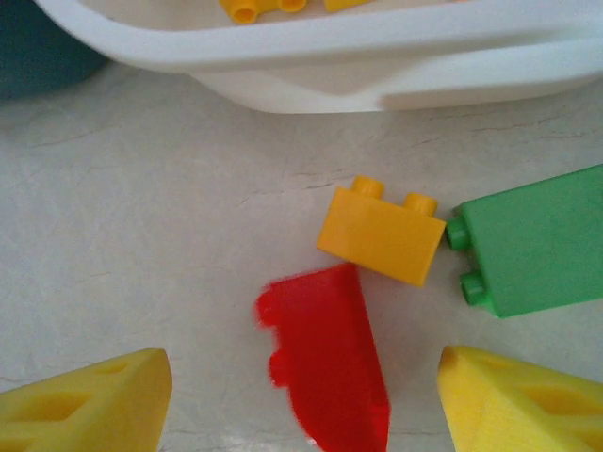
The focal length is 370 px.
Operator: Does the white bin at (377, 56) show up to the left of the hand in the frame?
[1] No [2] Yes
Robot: 1
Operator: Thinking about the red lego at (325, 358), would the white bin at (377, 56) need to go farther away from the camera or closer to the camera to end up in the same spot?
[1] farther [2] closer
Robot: 1
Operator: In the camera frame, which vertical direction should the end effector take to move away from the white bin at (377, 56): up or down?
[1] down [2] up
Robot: 1
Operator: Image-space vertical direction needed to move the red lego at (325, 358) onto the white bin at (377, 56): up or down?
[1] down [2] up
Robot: 2
